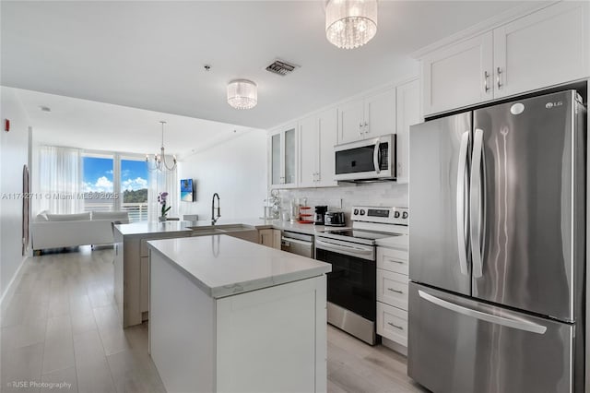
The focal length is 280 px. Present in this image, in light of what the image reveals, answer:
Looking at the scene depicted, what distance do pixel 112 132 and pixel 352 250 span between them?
5961 mm

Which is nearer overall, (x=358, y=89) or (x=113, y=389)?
(x=113, y=389)

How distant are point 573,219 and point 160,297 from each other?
6.98 ft

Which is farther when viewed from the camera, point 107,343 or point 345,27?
point 107,343

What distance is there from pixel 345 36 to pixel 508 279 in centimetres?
147

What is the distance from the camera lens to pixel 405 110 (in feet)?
8.23

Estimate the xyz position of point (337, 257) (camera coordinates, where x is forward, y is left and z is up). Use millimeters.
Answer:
(2637, -397, -568)

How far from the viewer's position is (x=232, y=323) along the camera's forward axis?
40.0 inches

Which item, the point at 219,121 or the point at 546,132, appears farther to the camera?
the point at 219,121

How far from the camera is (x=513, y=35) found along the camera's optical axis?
1.59 meters

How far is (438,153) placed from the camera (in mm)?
1729

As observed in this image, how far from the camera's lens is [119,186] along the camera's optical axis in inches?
348

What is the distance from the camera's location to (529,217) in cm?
136

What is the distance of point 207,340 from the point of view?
3.44ft

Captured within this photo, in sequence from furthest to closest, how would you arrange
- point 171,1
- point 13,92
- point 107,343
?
point 13,92, point 107,343, point 171,1

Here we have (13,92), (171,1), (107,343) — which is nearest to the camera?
(171,1)

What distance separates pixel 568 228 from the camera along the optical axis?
126 cm

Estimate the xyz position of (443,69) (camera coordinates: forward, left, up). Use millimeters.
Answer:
(1902, -994, 847)

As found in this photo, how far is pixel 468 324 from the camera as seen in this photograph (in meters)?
1.57

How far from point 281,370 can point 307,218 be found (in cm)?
280

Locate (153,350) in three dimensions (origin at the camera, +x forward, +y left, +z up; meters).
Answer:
(1.99, 0.99, -1.07)

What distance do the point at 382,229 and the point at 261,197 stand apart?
2.52 metres

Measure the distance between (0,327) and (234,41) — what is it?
3.21m
